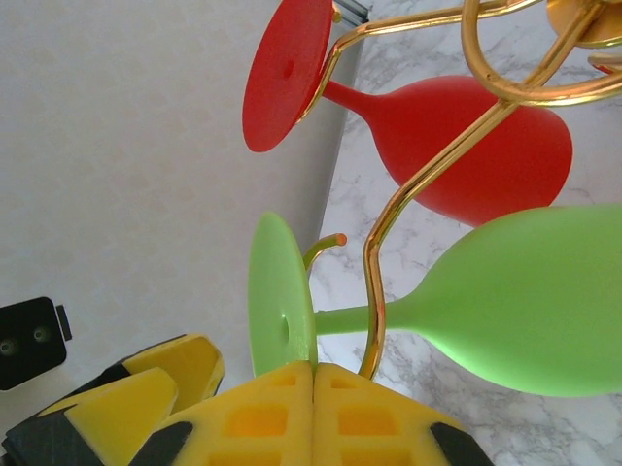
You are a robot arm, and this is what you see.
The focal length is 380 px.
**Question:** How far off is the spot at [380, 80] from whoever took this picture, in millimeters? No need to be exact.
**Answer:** about 619mm

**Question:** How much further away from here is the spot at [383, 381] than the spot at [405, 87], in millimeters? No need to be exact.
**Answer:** about 289mm

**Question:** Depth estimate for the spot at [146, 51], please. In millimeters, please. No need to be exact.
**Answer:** about 576mm

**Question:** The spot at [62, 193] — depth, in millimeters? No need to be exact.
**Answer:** about 539mm

